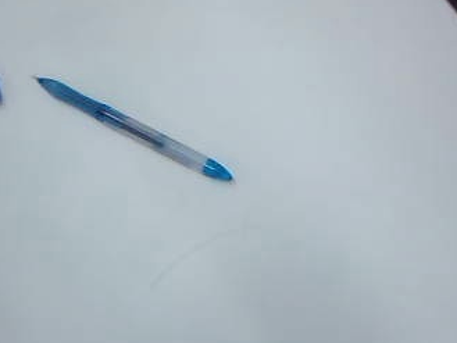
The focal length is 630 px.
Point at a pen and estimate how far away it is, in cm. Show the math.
Location: (161, 143)
Endpoints: (35, 78), (231, 179)
Apparent span = sqrt((231 - 35)^2 + (179 - 78)^2) = 220 px
True span ≈ 13.9 cm
Distance from the camera = focal length * true span / apparent span = 630 * 13.9 / 220 = 39.8 cm
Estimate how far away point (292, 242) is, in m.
0.37
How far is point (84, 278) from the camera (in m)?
0.38
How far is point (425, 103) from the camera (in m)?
0.37
